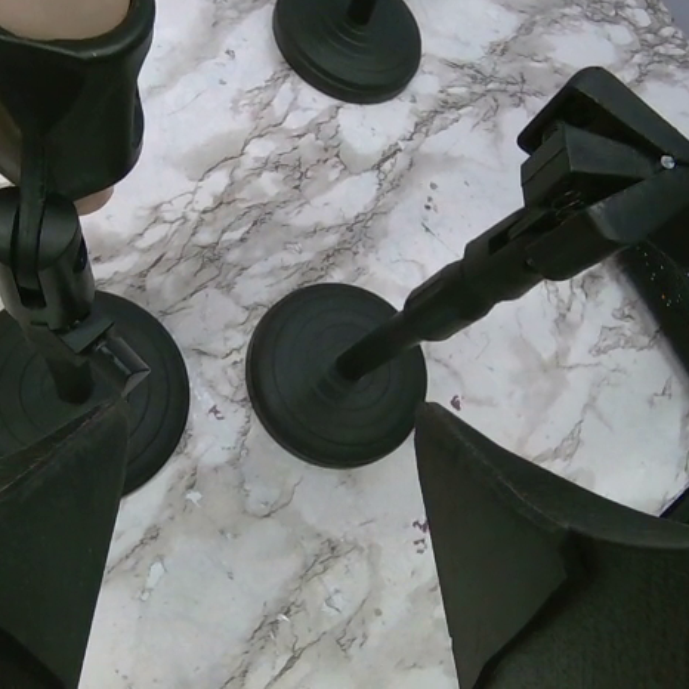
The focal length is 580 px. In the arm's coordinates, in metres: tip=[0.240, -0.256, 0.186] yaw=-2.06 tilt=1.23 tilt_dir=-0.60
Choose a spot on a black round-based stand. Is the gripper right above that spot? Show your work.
Black round-based stand: at (349, 39)
Spot straight below the gripper: (184, 482)
Gap right in the picture ≈ 0.091 m
Gap up in the picture ≈ 0.302 m
Picture right, in the arm's axes = (cos(yaw), sin(yaw)) = (cos(-2.06), sin(-2.06)) = (-0.470, -0.883)
Picture up, in the arm's axes = (-sin(yaw), cos(yaw)) = (0.883, -0.470)
Move = gap right * picture right + gap up * picture up = 0.091 * (-0.470, -0.883) + 0.302 * (0.883, -0.470) = (0.224, -0.222) m
Target = tip + move = (0.240, -0.256) + (0.224, -0.222) = (0.464, -0.478) m
Length of the move = sqrt(0.224^2 + (-0.222)^2) = 0.315 m
Lined up (within 0.02 m)? 0.315 >= 0.02, so no
